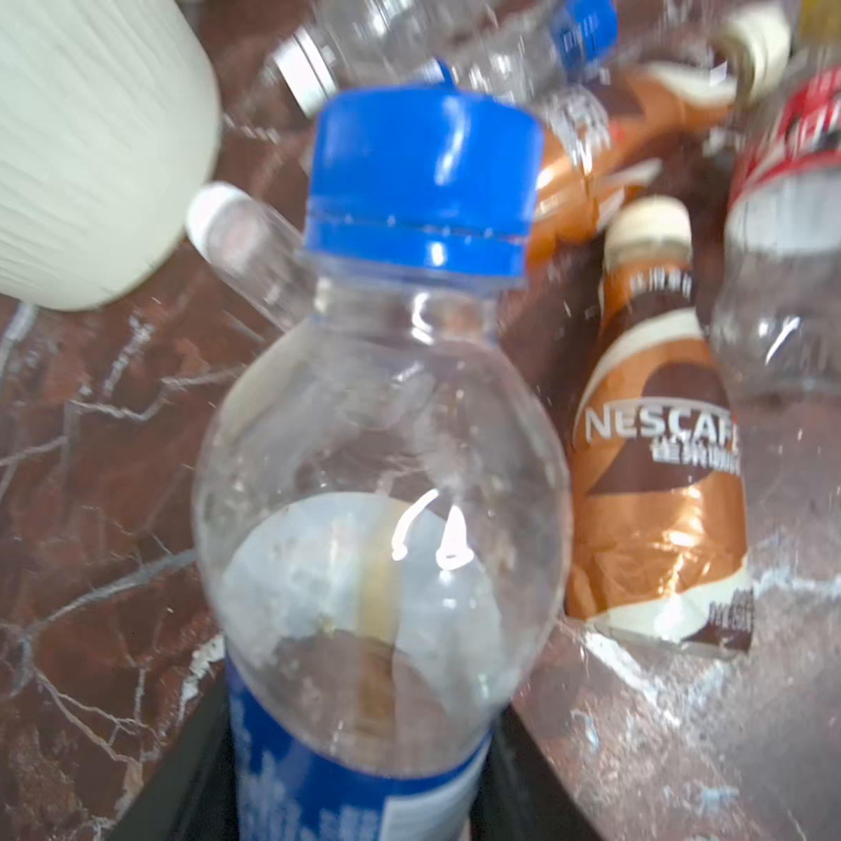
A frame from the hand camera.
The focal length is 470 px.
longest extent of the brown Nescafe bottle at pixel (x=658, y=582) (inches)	6.4
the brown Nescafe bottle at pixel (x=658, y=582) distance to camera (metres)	0.151
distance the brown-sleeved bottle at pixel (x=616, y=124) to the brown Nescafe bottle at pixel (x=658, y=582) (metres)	0.163
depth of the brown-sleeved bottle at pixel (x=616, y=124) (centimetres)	18.7
